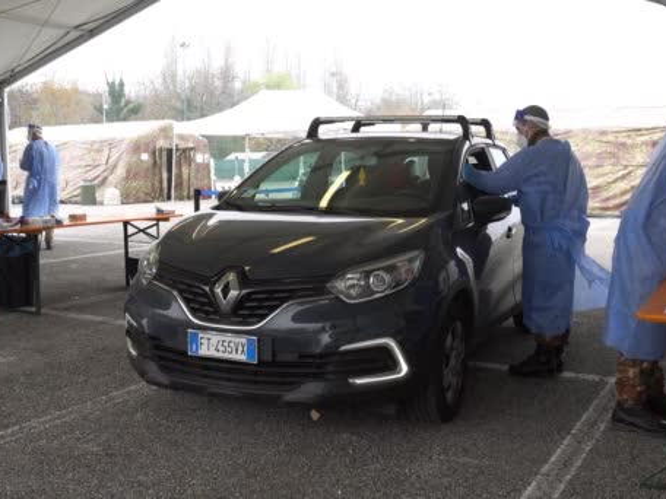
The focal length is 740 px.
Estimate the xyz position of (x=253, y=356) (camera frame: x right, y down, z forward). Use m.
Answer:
(-0.36, 0.48, 3.36)

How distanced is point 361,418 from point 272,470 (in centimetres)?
78

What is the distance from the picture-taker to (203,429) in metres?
3.87

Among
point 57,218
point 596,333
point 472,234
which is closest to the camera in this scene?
point 472,234

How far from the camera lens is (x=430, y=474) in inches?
130

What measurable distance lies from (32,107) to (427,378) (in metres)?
63.7

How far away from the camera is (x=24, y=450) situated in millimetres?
3600

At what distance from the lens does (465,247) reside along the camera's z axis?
409cm

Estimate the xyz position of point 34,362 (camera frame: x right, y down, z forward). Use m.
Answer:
(-2.08, 0.79, 5.18)

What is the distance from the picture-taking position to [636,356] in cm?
363

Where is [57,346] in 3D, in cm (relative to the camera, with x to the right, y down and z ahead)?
(-208, 73, 562)

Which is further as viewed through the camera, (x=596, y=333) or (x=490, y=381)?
(x=596, y=333)

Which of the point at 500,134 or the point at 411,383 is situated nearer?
the point at 411,383

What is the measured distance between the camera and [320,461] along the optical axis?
3.47 meters

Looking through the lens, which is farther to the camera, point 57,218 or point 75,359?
point 57,218

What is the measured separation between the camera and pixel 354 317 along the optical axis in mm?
3322

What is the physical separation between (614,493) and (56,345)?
4.17 m

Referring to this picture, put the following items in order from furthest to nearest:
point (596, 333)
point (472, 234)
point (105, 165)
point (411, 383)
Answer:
point (105, 165), point (596, 333), point (472, 234), point (411, 383)

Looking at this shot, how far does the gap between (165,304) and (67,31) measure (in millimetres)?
9821

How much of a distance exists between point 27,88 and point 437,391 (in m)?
64.5

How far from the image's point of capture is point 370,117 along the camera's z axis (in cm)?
513

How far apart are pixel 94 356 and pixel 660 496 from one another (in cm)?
380

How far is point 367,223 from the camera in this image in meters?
3.83
